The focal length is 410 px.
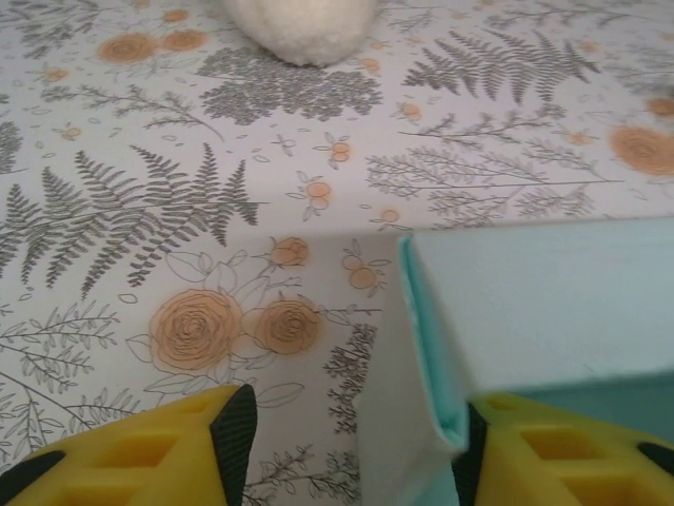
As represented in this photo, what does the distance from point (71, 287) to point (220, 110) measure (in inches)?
5.57

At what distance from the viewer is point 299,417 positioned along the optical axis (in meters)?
0.163

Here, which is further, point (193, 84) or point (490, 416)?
point (193, 84)

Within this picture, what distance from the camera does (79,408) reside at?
16.1 cm

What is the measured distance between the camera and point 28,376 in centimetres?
16.7

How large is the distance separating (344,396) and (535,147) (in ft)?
0.652

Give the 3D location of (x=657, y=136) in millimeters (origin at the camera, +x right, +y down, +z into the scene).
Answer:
(212, -78, 272)

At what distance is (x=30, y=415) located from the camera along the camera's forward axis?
0.159 meters

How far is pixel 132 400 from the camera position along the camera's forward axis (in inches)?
6.45

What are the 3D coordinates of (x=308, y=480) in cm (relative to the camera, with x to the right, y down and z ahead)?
(-1.2, 8.4, 15.1)

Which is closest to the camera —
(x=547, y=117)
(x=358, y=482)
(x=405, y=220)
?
(x=358, y=482)

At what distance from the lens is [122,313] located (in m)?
0.184

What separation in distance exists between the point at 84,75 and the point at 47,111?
0.040m

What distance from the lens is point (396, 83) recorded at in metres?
0.291

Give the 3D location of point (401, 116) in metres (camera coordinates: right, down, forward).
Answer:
(0.040, -0.090, 0.270)

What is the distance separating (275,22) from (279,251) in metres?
0.147

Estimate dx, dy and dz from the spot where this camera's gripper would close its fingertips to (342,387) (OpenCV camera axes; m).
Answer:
(-0.001, 0.021, 0.077)

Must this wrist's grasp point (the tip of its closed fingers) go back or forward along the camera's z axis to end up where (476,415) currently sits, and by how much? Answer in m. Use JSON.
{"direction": "back", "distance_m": 0.019}

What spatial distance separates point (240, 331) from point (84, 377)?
65 millimetres

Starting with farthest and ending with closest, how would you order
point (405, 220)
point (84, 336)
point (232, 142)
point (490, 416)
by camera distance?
point (232, 142) → point (405, 220) → point (84, 336) → point (490, 416)

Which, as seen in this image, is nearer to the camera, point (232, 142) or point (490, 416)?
point (490, 416)

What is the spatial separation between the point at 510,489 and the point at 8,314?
8.34 inches

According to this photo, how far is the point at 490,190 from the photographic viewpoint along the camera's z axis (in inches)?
9.33

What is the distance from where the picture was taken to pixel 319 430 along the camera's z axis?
0.161 metres

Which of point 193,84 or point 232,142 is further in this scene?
point 193,84

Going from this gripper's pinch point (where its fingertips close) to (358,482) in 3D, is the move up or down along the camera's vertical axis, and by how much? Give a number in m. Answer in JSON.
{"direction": "down", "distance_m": 0.050}

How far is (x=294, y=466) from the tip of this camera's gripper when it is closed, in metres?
0.077
